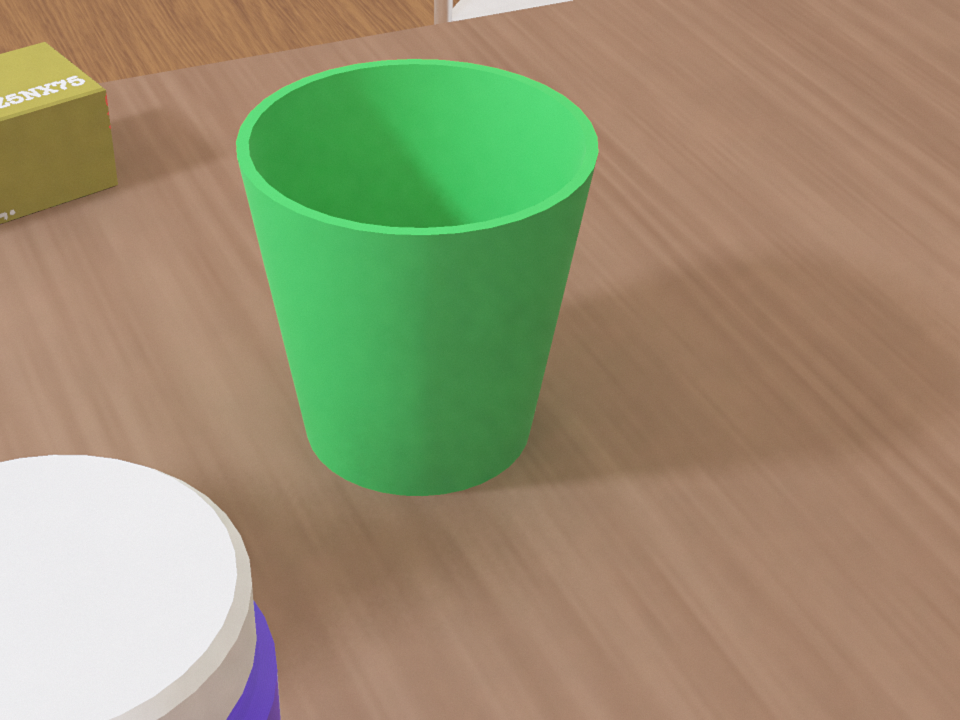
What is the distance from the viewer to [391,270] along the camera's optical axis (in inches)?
14.65

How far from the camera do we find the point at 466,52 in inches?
25.14

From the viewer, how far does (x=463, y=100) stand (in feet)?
1.430

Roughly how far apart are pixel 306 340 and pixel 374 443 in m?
0.033

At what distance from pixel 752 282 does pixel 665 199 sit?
0.055 m

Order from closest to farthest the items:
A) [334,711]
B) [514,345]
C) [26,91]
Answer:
[334,711], [514,345], [26,91]

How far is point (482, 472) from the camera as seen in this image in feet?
1.405

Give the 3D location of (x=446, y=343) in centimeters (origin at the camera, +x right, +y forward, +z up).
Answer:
(-0.8, 38.9, 0.4)

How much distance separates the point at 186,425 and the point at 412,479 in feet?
0.227

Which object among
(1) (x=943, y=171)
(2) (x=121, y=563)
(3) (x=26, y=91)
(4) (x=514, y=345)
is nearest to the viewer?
(2) (x=121, y=563)

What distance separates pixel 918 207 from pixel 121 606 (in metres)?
0.387

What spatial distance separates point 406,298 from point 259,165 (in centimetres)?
5.8

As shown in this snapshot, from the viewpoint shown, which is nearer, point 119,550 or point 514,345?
point 119,550

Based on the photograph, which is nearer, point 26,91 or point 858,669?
point 858,669

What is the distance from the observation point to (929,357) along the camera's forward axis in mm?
481

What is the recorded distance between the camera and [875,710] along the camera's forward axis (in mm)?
371

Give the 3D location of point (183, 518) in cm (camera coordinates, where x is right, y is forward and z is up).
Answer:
(-4.4, 24.3, -2.3)

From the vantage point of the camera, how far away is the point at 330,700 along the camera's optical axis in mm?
370

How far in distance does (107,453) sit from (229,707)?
0.220 meters

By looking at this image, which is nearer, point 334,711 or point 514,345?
point 334,711

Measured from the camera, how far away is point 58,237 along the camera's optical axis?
52.5cm

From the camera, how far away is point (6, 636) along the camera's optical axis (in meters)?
0.223

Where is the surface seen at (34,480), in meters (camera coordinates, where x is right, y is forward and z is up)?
(-0.068, 0.249, -0.018)
